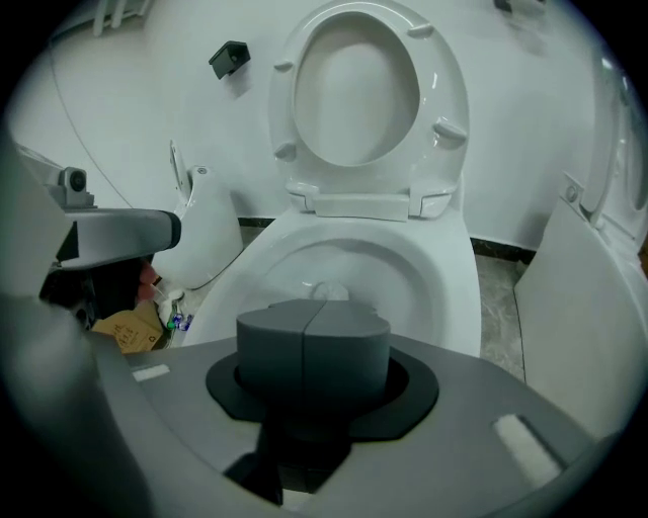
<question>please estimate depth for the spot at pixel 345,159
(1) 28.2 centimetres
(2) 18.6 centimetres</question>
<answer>1</answer>
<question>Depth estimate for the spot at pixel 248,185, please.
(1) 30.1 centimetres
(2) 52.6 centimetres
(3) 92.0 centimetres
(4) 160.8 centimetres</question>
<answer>3</answer>
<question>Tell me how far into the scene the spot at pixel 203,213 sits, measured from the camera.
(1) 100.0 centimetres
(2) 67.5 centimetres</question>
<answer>2</answer>
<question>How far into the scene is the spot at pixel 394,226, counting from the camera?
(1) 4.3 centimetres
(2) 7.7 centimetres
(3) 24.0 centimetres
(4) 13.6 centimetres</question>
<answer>3</answer>
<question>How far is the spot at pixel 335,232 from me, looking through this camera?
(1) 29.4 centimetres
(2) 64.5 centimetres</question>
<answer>1</answer>
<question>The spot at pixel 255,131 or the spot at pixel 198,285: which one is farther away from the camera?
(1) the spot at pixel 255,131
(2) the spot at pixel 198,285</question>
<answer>2</answer>
